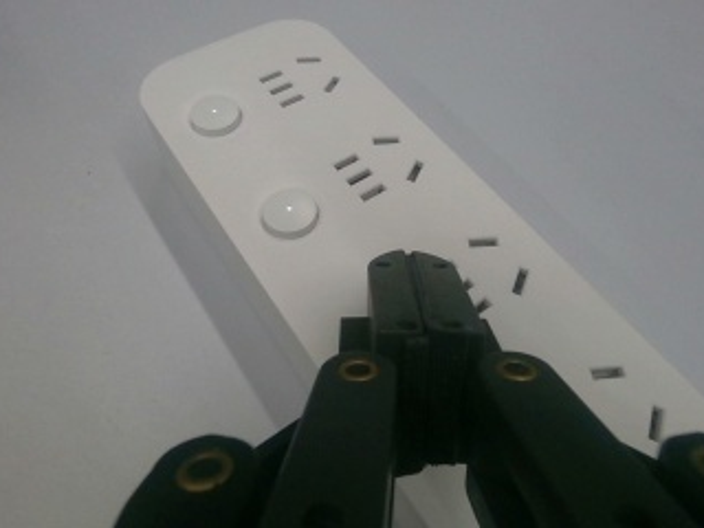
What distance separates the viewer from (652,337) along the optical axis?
146 mm

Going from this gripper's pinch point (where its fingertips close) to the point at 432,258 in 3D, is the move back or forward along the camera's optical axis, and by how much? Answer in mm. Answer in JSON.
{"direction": "back", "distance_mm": 17}

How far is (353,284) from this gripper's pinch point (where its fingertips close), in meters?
0.01

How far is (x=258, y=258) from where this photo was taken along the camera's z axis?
119 mm

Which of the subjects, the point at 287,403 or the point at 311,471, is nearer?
the point at 311,471

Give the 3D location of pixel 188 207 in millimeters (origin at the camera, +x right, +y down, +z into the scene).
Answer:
(-56, -19, 164)

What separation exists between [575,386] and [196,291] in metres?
0.11

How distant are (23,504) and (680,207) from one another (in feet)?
0.73

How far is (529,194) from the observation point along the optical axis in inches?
6.74

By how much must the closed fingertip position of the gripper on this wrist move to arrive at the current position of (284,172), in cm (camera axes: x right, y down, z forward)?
(-2.8, -3.2, 1.9)

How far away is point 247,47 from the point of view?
0.514 ft

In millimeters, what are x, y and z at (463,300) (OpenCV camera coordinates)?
(19, 6, 80)

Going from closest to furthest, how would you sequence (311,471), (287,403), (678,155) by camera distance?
(311,471) < (287,403) < (678,155)

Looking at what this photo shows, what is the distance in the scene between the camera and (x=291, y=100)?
0.476 ft

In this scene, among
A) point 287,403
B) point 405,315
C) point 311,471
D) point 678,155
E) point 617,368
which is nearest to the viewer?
point 311,471

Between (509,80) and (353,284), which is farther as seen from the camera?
(509,80)

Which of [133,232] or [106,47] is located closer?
[133,232]

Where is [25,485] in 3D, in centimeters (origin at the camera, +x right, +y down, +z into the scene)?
(-8.2, 5.6, 12.0)

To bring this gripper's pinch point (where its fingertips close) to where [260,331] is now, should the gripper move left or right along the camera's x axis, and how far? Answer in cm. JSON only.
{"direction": "left", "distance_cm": 3.6}

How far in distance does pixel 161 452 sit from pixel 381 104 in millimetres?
116

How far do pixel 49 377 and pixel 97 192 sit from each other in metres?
0.07

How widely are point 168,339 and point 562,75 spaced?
0.19 m

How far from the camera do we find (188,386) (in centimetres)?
13.4

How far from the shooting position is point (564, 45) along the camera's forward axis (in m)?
0.21

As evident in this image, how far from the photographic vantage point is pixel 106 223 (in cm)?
15.9

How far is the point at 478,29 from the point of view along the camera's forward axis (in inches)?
8.56

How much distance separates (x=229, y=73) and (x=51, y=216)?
7.7 cm
